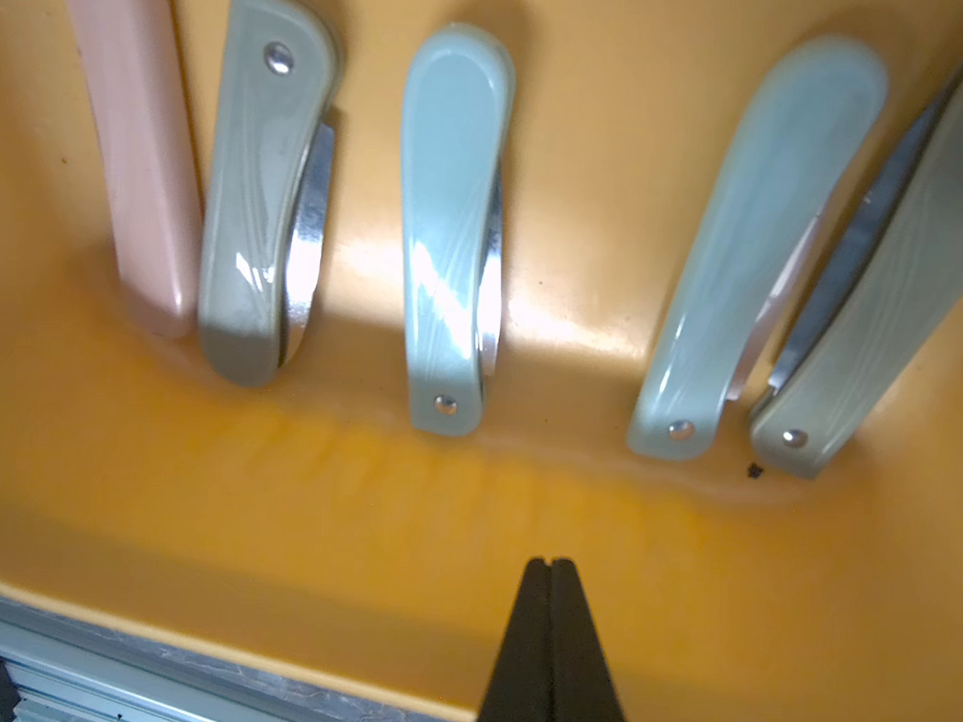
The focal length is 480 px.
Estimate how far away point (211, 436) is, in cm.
13.6
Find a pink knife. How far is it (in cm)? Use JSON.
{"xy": [128, 126], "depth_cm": 11.0}
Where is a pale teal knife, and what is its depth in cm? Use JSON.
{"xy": [451, 228], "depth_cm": 10.6}
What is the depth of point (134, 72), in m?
0.104
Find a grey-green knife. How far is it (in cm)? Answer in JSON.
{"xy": [257, 200], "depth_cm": 11.3}
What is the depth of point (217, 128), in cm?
10.7
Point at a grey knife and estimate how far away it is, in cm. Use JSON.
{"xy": [925, 250], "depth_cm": 9.7}
